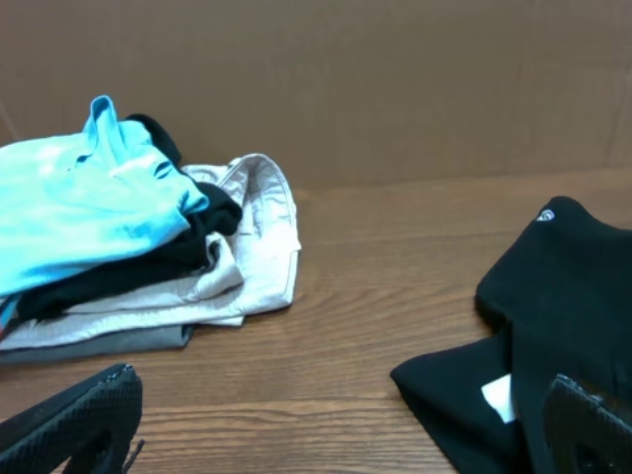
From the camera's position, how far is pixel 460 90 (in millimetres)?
537

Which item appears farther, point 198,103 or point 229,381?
point 198,103

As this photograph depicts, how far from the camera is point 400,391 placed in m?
0.294

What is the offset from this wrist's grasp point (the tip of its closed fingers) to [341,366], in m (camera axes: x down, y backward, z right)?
(0.064, -0.228, 0.014)

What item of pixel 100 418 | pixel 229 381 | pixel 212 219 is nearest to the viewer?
pixel 100 418

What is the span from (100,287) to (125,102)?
316 mm

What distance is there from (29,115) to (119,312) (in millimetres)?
386

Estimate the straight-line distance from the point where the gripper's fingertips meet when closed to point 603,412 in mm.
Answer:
51

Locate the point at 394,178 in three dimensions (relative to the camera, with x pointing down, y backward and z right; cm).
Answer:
(-8.4, -60.6, 11.3)

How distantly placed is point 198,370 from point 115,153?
9.07 inches

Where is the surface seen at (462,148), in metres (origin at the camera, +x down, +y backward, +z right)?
(-0.123, -0.578, 0.203)

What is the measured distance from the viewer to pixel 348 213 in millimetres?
541

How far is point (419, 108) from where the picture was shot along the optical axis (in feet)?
1.813

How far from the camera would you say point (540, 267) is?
38.4cm

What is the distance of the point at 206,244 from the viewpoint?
367 millimetres

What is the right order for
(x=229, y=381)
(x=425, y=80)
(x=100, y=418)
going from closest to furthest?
(x=100, y=418) < (x=229, y=381) < (x=425, y=80)

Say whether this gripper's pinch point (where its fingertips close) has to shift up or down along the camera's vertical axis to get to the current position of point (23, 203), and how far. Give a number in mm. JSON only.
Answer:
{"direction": "up", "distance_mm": 62}

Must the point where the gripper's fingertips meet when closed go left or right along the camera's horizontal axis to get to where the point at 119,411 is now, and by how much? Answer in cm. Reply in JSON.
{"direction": "left", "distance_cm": 4.6}

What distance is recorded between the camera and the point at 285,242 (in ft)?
1.474

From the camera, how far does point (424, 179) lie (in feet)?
1.984

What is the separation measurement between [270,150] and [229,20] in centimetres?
16.6

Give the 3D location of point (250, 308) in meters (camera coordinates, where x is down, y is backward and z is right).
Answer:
(0.062, -0.375, -0.056)

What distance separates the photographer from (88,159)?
0.418 meters

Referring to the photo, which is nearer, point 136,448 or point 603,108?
point 136,448

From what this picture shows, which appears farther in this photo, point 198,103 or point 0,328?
point 198,103

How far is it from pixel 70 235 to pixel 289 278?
0.594 ft

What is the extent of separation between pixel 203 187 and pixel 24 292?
0.535ft
